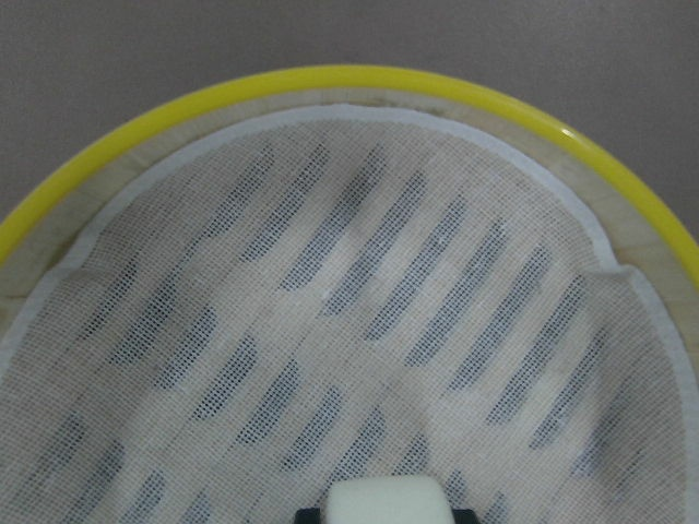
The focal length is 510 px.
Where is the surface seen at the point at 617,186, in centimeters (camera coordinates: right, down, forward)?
(7.1, -2.1, 13.4)

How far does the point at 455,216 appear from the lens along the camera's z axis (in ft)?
0.54

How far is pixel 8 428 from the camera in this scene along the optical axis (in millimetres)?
143

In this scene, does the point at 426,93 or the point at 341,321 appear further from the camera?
the point at 341,321

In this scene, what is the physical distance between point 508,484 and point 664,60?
17.2 cm

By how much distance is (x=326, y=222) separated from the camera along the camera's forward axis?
0.16m

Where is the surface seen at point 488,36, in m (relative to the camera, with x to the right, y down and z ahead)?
(0.054, -0.089, 0.197)

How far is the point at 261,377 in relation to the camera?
0.524 feet

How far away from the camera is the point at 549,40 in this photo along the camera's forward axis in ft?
0.65

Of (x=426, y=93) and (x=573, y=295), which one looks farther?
(x=573, y=295)

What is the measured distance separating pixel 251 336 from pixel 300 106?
0.235 ft

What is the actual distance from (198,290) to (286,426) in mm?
51

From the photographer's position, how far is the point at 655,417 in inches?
6.17

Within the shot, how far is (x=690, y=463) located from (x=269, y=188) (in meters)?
0.15

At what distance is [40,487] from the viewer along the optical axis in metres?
0.15

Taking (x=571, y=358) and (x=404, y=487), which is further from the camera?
(x=571, y=358)

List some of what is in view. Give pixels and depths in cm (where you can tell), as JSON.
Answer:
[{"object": "bun", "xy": [388, 502], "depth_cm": 13.9}, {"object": "mesh liner", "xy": [362, 284]}]

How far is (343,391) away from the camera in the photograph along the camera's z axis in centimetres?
16.0
